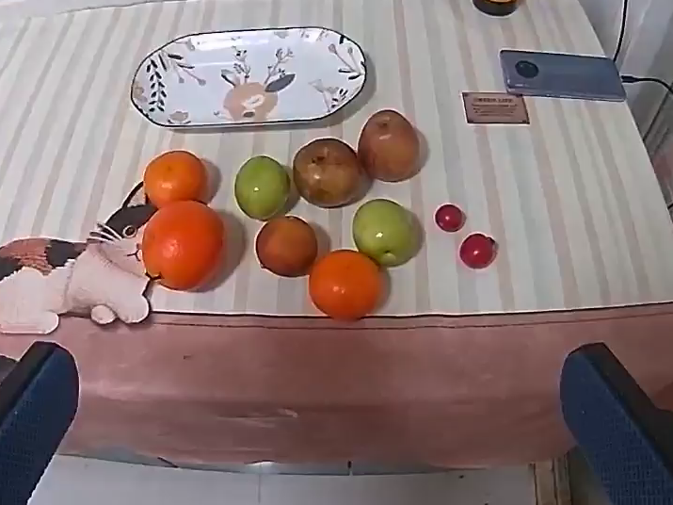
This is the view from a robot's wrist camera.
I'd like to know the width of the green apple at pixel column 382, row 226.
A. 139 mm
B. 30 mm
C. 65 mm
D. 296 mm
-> C
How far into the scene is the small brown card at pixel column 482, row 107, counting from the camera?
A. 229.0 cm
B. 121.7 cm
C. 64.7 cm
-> C
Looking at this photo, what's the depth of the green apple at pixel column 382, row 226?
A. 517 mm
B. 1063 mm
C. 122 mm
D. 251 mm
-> A
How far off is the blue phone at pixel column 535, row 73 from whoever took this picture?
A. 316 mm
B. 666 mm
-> B
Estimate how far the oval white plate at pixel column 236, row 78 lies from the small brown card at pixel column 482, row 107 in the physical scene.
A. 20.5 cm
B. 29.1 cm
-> B
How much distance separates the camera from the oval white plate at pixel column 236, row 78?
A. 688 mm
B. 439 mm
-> A
